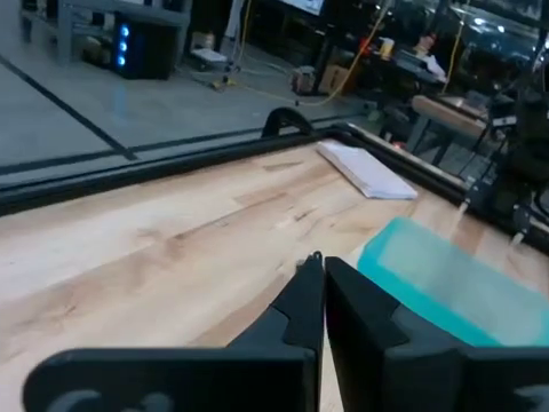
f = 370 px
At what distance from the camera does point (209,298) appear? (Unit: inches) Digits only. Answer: 12.4
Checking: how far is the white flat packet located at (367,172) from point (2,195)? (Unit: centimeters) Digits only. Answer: 53.2
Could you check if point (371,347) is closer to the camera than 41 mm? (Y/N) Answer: N
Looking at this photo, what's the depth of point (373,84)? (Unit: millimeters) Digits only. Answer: 4451
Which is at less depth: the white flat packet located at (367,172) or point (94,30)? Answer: white flat packet located at (367,172)
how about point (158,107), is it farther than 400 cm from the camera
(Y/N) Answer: N
